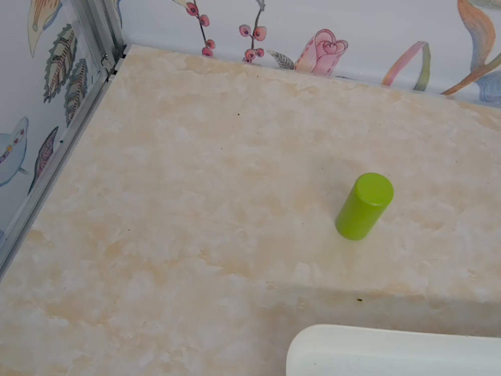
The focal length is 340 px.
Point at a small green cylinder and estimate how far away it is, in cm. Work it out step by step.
Position in the image: (371, 196)
Opposite edges: (341, 235), (384, 176)
Span in the image = sqrt((384 - 341)^2 + (235 - 176)^2) = 73 px
True span: about 6.0 cm
Distance = focal length * true span / span in the image = 340 * 6.0 / 73 = 27.9 cm
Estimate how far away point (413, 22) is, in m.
0.35
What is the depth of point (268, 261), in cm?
29.6
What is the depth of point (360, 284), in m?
0.29
